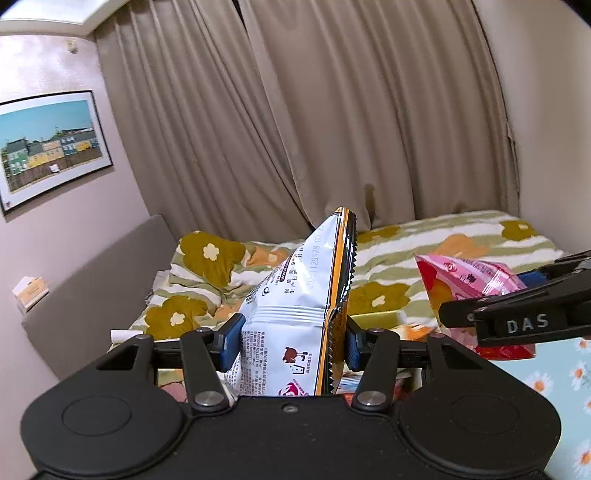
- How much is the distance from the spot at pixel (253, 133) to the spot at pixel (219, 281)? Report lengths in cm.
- 76.1 centimeters.
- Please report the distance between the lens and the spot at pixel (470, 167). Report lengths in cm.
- 119.6 centimeters.
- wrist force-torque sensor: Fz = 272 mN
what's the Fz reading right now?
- 272 mN
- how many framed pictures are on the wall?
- one
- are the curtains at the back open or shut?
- shut
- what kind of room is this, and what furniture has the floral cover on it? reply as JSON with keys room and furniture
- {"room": "bedroom", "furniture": "bed"}
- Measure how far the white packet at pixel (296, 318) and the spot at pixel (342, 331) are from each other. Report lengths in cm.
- 2.3 centimeters.
